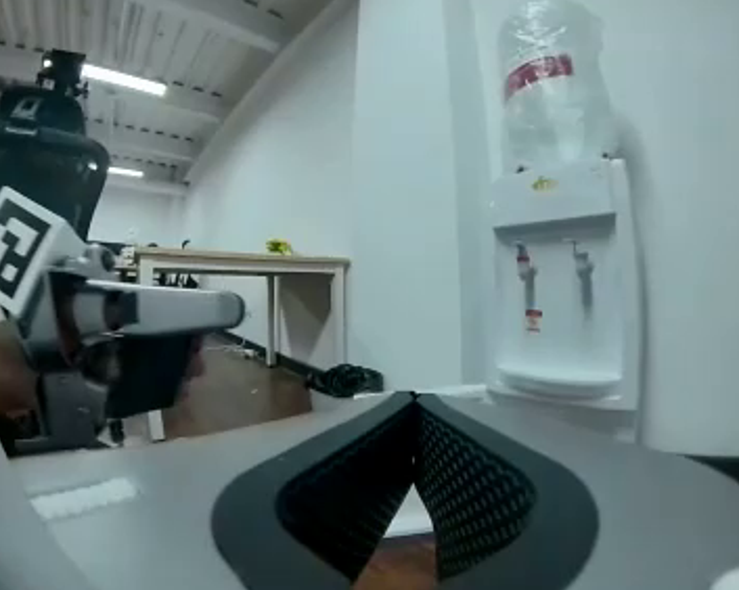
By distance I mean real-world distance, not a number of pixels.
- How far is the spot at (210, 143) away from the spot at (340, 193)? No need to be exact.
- around 3.7 metres
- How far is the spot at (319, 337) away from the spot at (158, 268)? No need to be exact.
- around 1.0 metres
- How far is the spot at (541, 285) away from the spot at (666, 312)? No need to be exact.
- around 0.5 metres
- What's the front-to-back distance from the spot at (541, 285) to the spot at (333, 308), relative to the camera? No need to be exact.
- around 1.1 metres
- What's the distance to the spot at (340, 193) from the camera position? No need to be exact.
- around 1.8 metres
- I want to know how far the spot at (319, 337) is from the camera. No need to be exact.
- around 1.9 metres
